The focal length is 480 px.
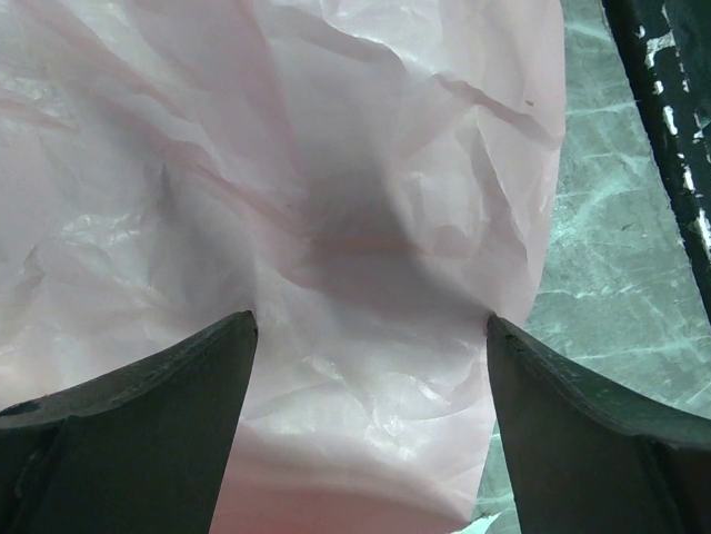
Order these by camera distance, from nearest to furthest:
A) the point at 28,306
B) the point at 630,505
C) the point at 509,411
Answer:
the point at 630,505 → the point at 509,411 → the point at 28,306

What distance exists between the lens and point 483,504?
0.18 m

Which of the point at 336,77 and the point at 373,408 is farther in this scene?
the point at 373,408

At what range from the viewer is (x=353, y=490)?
16.9cm

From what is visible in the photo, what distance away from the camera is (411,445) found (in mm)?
165

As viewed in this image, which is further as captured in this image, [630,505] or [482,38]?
[482,38]

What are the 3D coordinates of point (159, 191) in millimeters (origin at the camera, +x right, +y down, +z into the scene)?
(-56, -22, 142)

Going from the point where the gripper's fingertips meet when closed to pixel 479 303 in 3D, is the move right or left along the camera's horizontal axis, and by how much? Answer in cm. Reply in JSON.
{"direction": "right", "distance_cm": 3.5}

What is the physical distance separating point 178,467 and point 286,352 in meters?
0.06

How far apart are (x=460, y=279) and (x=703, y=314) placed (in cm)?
9.5

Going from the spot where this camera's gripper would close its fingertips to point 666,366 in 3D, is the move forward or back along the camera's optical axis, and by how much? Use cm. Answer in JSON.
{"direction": "forward", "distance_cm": 1.9}

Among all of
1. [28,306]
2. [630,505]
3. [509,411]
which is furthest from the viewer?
[28,306]

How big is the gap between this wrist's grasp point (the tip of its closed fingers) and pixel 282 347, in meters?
0.03

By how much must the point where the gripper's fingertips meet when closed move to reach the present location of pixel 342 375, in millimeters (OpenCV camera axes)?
(-8, 17, 10)

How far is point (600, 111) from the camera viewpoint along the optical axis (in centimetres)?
14.2

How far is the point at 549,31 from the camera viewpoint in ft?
0.43

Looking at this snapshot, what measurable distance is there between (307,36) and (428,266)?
7.2 centimetres

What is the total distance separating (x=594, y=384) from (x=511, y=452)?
1.46 inches

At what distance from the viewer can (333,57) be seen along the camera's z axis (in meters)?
0.13

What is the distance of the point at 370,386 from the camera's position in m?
0.16

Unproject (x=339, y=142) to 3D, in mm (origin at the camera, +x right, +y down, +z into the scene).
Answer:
(-4, -34, 134)

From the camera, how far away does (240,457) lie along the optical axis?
163 millimetres

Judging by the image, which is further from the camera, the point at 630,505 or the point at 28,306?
the point at 28,306

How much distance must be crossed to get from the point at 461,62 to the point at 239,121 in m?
0.06

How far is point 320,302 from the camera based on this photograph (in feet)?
0.50

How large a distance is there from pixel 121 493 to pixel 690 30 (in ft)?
0.60

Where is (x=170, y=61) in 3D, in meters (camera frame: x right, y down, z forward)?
(-0.049, -0.054, 0.131)
